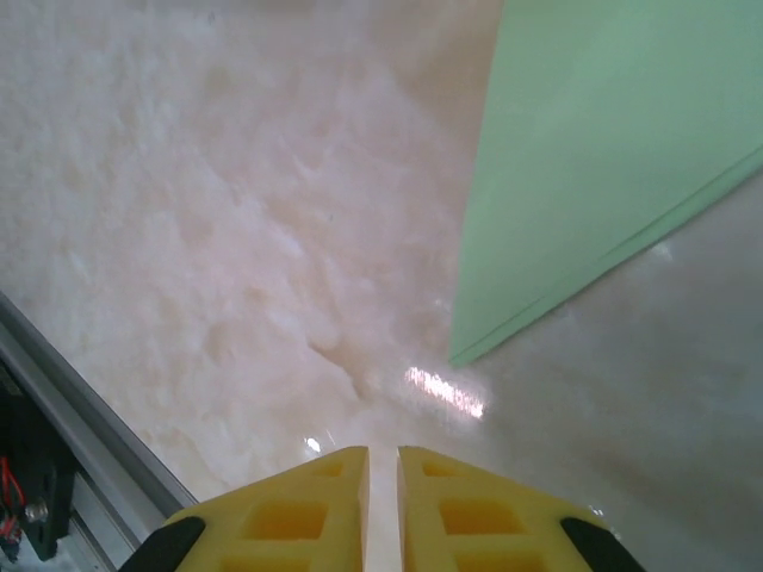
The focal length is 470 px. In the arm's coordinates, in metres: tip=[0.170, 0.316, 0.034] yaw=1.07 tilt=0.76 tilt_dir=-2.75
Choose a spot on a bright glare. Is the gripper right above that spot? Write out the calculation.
Bright glare: at (447, 391)
Spot straight below the gripper: (448, 434)
Error right in the image ≈ 0.000 m
Error up in the image ≈ 0.011 m
Image right, in the arm's axes = (cos(yaw), sin(yaw)) = (cos(1.07), sin(1.07)) = (0.480, 0.877)
Image up, in the arm's axes = (-sin(yaw), cos(yaw)) = (-0.877, 0.480)
Move = error right · image right + error up · image up = 0.000 · (0.480, 0.877) + 0.011 · (-0.877, 0.480) = (-0.010, 0.005) m
Target = tip + move = (0.170, 0.316) + (-0.010, 0.005) = (0.160, 0.321) m
Distance to move = √((-0.010)² + 0.005²) = 0.011 m
Lined up (within 0.02 m)? 0.011 < 0.02, so yes
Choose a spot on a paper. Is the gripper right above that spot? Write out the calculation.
Paper: at (620, 131)
Spot straight below the gripper: (448, 434)
Error right in the image ≈ 0.039 m
Error up in the image ≈ 0.066 m
Image right, in the arm's axes = (cos(yaw), sin(yaw)) = (cos(1.07), sin(1.07)) = (0.480, 0.877)
Image up, in the arm's axes = (-sin(yaw), cos(yaw)) = (-0.877, 0.480)
Move = error right · image right + error up · image up = 0.039 · (0.480, 0.877) + 0.066 · (-0.877, 0.480) = (-0.039, 0.066) m
Target = tip + move = (0.170, 0.316) + (-0.039, 0.066) = (0.131, 0.382) m
Distance to move = √((-0.039)² + 0.066²) = 0.077 m
Lined up (within 0.02 m)? 0.077 ≥ 0.02, so no
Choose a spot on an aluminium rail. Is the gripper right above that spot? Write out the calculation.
Aluminium rail: at (84, 393)
Spot straight below the gripper: (448, 434)
Error right in the image ≈ -0.213 m
Error up in the image ≈ -0.019 m (measured in the arm's xy plane; from this camera angle, the point appears above the landing spot)
Image right, in the arm's axes = (cos(yaw), sin(yaw)) = (cos(1.07), sin(1.07)) = (0.480, 0.877)
Image up, in the arm's axes = (-sin(yaw), cos(yaw)) = (-0.877, 0.480)
Move = error right · image right + error up · image up = -0.213 · (0.480, 0.877) + (-0.019) · (-0.877, 0.480) = (-0.086, -0.196) m
Target = tip + move = (0.170, 0.316) + (-0.086, -0.196) = (0.084, 0.120) m
Distance to move = √((-0.086)² + (-0.196)²) = 0.214 m
Lined up (within 0.02 m)? 0.214 ≥ 0.02, so no
